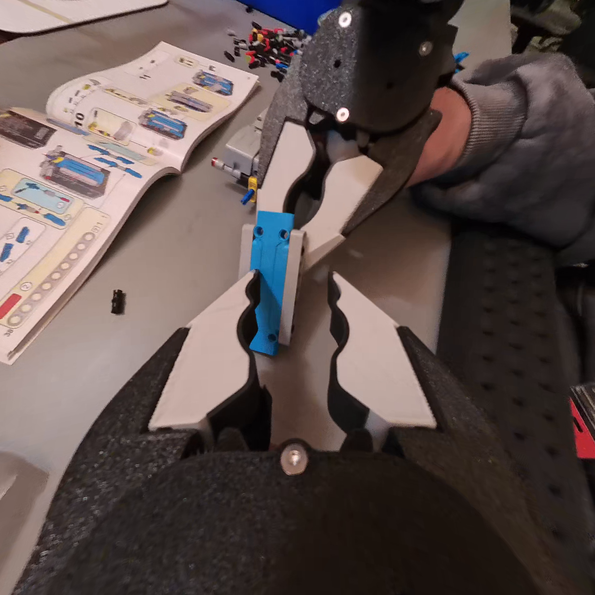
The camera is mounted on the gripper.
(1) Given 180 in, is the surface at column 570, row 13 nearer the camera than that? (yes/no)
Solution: yes
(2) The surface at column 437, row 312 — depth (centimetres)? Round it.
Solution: 22 cm from the camera.
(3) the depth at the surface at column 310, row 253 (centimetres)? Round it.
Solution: Approximately 15 cm.
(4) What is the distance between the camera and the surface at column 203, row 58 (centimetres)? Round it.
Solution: Approximately 30 cm.
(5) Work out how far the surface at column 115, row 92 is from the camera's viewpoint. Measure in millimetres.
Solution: Its depth is about 235 mm.
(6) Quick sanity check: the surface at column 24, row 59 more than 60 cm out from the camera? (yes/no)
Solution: no
